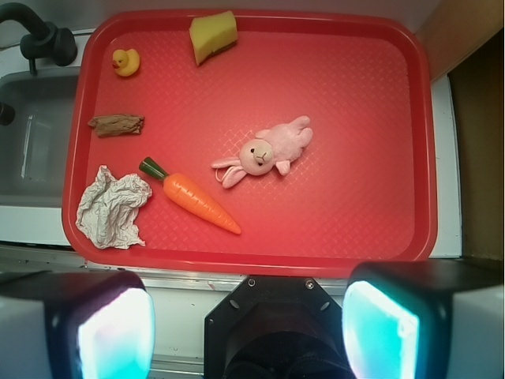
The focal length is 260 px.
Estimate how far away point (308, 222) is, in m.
0.295
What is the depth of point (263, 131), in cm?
27.8
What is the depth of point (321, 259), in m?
0.289
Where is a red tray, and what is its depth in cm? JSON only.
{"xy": [355, 221], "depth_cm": 29.4}
